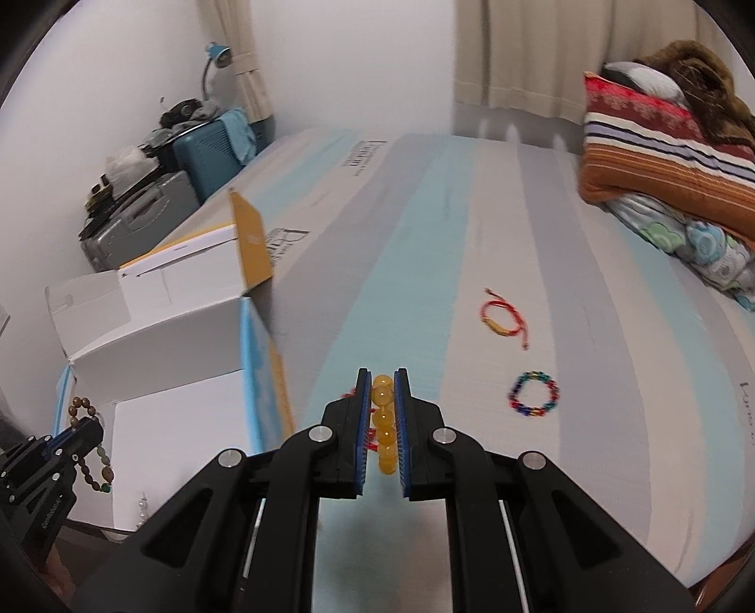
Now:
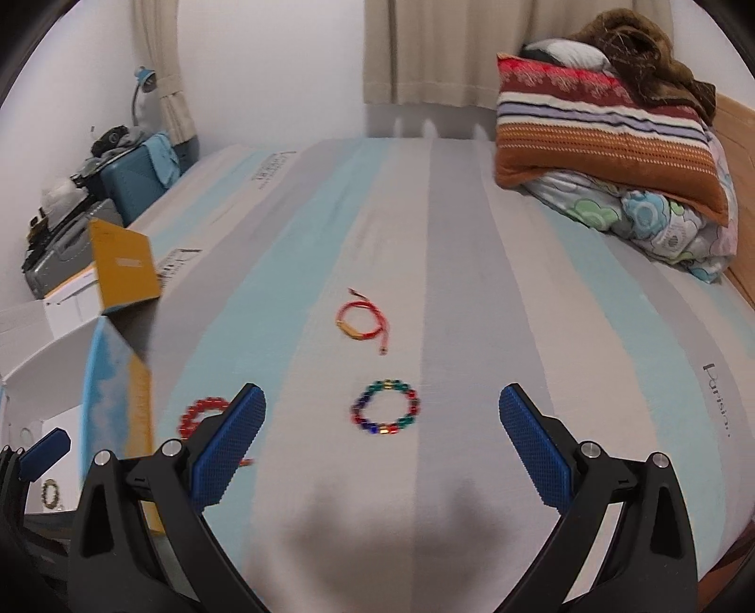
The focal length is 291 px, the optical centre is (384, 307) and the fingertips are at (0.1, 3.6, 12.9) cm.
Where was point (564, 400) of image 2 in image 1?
[648, 401]
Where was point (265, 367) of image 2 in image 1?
[421, 355]
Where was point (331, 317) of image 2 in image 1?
[474, 313]
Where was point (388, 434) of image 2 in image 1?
[538, 416]
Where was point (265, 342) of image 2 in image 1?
[416, 331]
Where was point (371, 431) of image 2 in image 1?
[525, 414]
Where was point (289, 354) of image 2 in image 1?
[443, 344]
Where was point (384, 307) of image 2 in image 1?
[518, 308]
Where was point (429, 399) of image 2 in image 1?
[564, 388]
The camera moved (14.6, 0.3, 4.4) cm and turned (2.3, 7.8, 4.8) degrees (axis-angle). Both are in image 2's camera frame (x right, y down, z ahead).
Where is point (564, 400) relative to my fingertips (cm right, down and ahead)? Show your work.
In image 1: (648, 401)
Lens distortion: too large to triangulate
Depth by eye ≈ 27.3 cm
Right of the camera ≈ 20.5 cm
Down from the camera ≈ 10.6 cm
From the fingertips = (right, down, depth) - fingertips = (20.5, 10.6, 27.3) - (0.1, 3.6, 12.9) = (20.4, 7.0, 14.4) cm
Between the fingers? no
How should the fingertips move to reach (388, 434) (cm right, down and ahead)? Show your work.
In image 1: (538, 416)
Lens distortion: too large to triangulate
Depth by eye ≈ 26.4 cm
Right of the camera ≈ 0.3 cm
Down from the camera ≈ 12.3 cm
From the fingertips = (right, down, depth) - fingertips = (0.3, 12.3, 26.4) - (0.1, 3.6, 12.9) = (0.2, 8.7, 13.5) cm
Between the fingers? no
